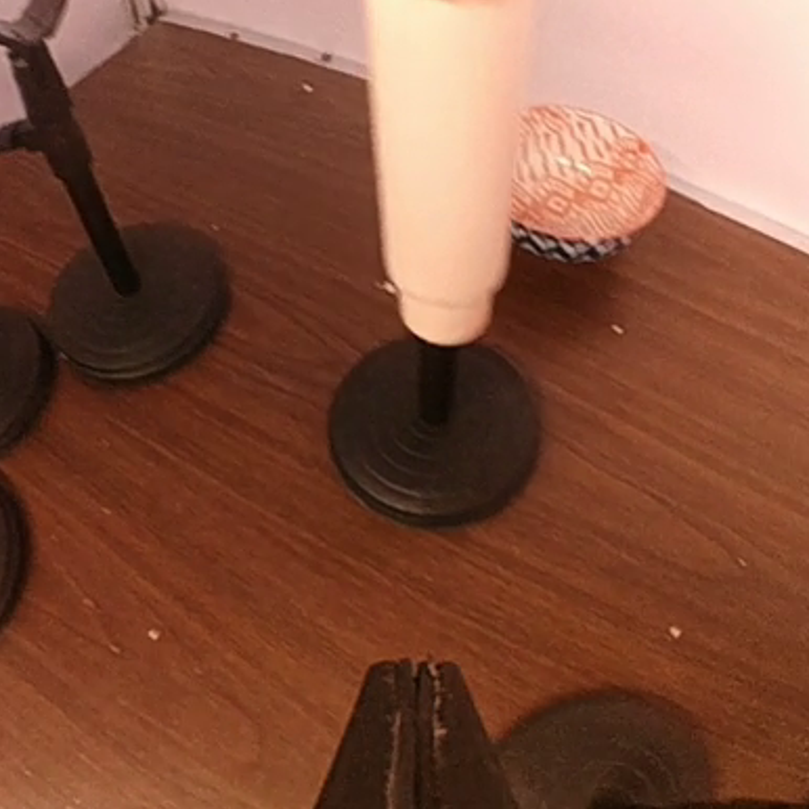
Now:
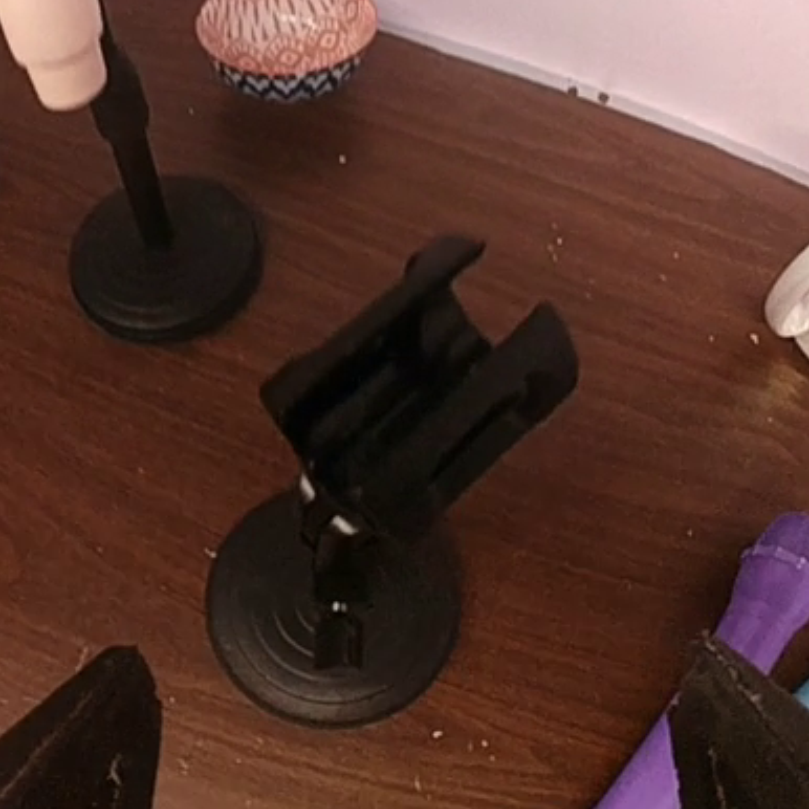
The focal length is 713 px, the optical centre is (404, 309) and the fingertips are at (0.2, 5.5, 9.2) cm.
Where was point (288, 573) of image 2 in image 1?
[564, 790]
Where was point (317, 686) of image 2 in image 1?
out of view
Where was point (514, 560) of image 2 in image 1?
[763, 771]
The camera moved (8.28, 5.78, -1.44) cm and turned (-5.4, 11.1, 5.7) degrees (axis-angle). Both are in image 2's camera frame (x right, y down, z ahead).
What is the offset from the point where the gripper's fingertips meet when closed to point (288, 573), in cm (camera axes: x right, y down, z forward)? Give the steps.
In image 1: (564, 790)
Lens distortion: too large to triangulate
Depth ≈ 29.2 cm
Right of the camera ≈ -5.0 cm
Down from the camera ≈ 11.4 cm
From the fingertips = (right, down, depth) − fingertips = (-5.0, 11.4, 29.2) − (0.2, 5.5, 9.2) = (-5.2, 5.9, 20.0) cm
Between the fingers? no
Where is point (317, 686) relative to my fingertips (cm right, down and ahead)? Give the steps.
In image 1: out of view, so can't triangulate
Depth ≈ 26.8 cm
Right of the camera ≈ -3.6 cm
Down from the camera ≈ 15.8 cm
From the fingertips = (right, down, depth) − fingertips = (-3.6, 15.8, 26.8) − (0.2, 5.5, 9.2) = (-3.8, 10.3, 17.6) cm
Between the fingers? no
